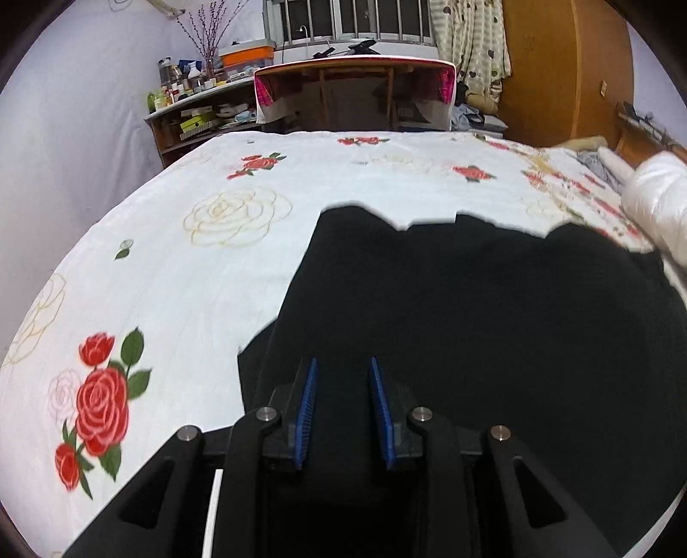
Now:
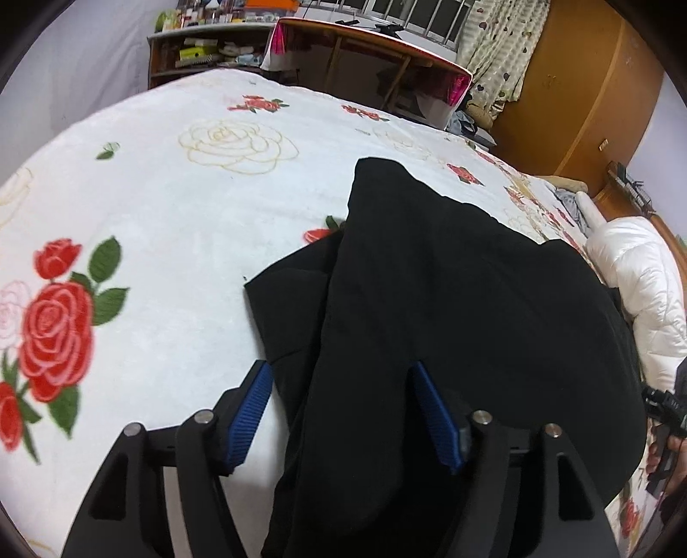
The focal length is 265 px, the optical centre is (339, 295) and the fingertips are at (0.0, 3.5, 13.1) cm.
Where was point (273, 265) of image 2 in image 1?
[258, 334]
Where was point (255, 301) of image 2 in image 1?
[241, 370]
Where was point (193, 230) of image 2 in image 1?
[198, 313]
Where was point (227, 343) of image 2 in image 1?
[224, 407]
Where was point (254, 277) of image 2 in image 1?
[245, 347]
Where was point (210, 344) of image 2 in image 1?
[212, 409]
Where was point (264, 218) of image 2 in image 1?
[257, 288]
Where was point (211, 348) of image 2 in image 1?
[213, 412]
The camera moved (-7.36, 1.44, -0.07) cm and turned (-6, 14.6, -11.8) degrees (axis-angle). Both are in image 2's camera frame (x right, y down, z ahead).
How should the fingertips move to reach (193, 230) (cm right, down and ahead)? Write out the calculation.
In image 1: (198, 313)
Lens distortion: significant, but it mostly cancels in the depth
Without the rotation = (198, 313) rotated by (6, -14.6, 11.8) degrees = (97, 243)
Disparity in x = 97 − 193 = -96 px
Pixels from centre = 97 − 339 = -242 px
Depth = (focal length × move right − pixels from centre × move ahead) ÷ disparity = (265 × (-7.36) − (-242) × (-0.07)) ÷ (-96) = (-1950.4 − 16.94) ÷ (-96) = -1967.34 ÷ (-96) = 20.5 cm
Right of the camera ≈ -13.0 cm
Down from the camera ≈ -5.8 cm
Offset = (right, down, depth) − fingertips = (-13.0, -5.8, 20.5) − (0.0, 3.5, 13.1) = (-13.0, -9.3, 7.4) cm
Would the fingertips close on that exact spot? no
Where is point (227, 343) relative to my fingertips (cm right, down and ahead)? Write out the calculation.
In image 1: (224, 407)
Lens distortion: too large to triangulate
Estimated depth ≈ 15.4 cm
Right of the camera ≈ -7.0 cm
Down from the camera ≈ 3.0 cm
Offset = (right, down, depth) − fingertips = (-7.0, 3.0, 15.4) − (0.0, 3.5, 13.1) = (-7.0, -0.5, 2.3) cm
Would the fingertips close on that exact spot? no
